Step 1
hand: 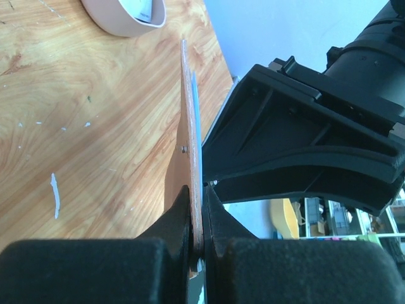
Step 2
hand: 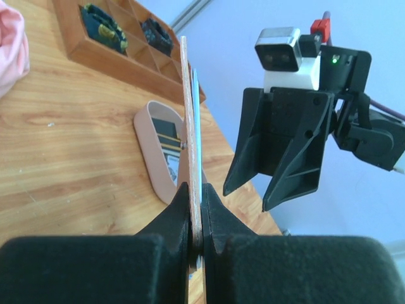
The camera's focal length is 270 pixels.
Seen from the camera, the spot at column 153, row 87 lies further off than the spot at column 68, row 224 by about 29 cm.
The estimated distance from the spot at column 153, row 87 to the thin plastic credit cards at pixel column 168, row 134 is 13 cm.
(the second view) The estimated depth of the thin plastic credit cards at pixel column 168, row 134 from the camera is 50 cm.
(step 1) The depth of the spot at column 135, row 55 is 33 cm.
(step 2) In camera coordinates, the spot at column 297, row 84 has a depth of 29 cm.
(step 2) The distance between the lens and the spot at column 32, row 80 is 35 cm.
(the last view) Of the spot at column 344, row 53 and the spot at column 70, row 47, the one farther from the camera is the spot at column 70, row 47.
